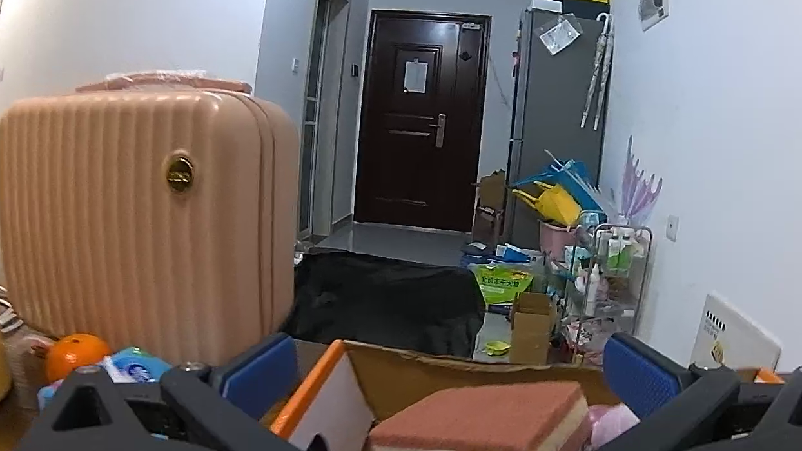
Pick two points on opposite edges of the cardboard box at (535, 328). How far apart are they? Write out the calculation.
Actual size ≈ 17.1 cm
Endpoints: (511, 327), (552, 329)
Size in pixels = √((552 - 511)² + (329 - 327)²) = 41 px
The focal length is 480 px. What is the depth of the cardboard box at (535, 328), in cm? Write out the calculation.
Depth = focal length × actual size / size in pixels = 480 × 17.1 / 41 = 200.2 cm
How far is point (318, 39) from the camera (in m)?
3.437
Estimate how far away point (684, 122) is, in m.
1.592
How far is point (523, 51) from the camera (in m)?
2.729
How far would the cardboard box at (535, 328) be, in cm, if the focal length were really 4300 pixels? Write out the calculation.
Depth = focal length × actual size / size in pixels = 4300 × 17.1 / 41 = 1793.4 cm
